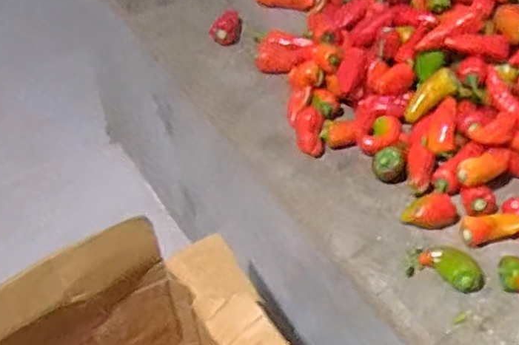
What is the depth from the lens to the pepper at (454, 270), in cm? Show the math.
Opposite edges: (424, 249), (481, 288)
True span across the line of sight ≈ 7.5 cm
Span in the image = √((481 - 424)² + (288 - 249)²) = 69 px
Focal length ≈ 590 px
Distance from the camera = focal length · true span / span in the image = 590 · 7.5 / 69 = 64.1 cm
